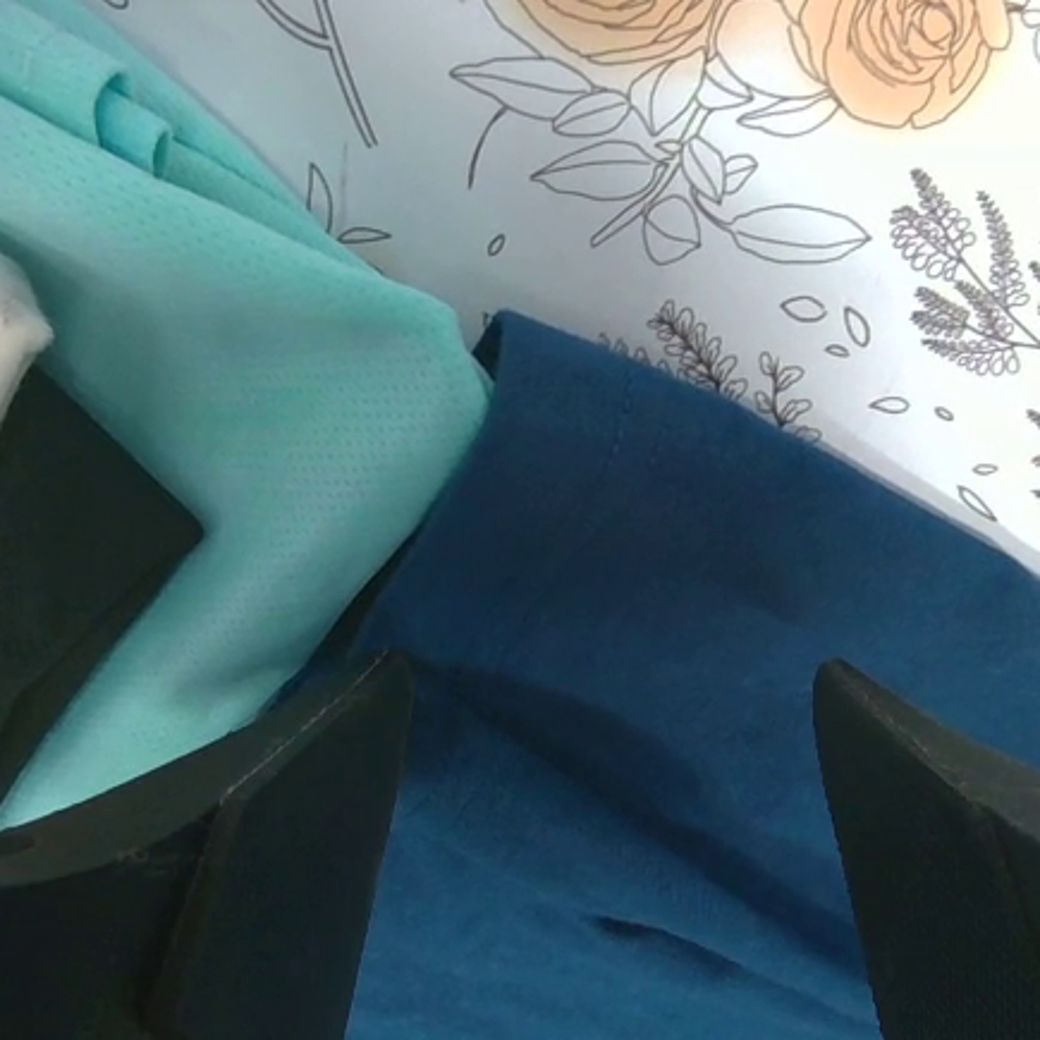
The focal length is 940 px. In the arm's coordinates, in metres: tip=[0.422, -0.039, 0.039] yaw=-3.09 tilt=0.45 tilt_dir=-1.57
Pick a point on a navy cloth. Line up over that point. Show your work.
Navy cloth: pixel (613, 931)
Where the gripper would land: (603, 648)
Error right in the image ≈ 0.001 m
Error up in the image ≈ -0.064 m
Image right, in the arm's axes = (cos(yaw), sin(yaw)) = (cos(-3.09), sin(-3.09)) = (-0.999, -0.052)
Image up, in the arm's axes = (-sin(yaw), cos(yaw)) = (0.052, -0.999)
Move = error right * image right + error up * image up = 0.001 * (-0.999, -0.052) + (-0.064) * (0.052, -0.999) = (-0.004, 0.064) m
New position = tip + move = (0.422, -0.039) + (-0.004, 0.064) = (0.418, 0.025) m
Distance to move = sqrt((-0.004)^2 + 0.064^2) = 0.064 m
Lined up before the move (within 0.02 m)? 0.064 >= 0.02, so no
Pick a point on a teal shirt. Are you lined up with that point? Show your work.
Teal shirt: pixel (304, 398)
Where the gripper would land: (603, 648)
Error right in the image ≈ -0.041 m
Error up in the image ≈ 0.046 m
Image right, in the arm's axes = (cos(yaw), sin(yaw)) = (cos(-3.09), sin(-3.09)) = (-0.999, -0.052)
Image up, in the arm's axes = (-sin(yaw), cos(yaw)) = (0.052, -0.999)
Move = error right * image right + error up * image up = -0.041 * (-0.999, -0.052) + 0.046 * (0.052, -0.999) = (0.043, -0.044) m
New position = tip + move = (0.422, -0.039) + (0.043, -0.044) = (0.465, -0.083) m
Distance to move = sqrt(0.043^2 + (-0.044)^2) = 0.062 m
Lined up (within 0.02 m)? 0.062 >= 0.02, so no
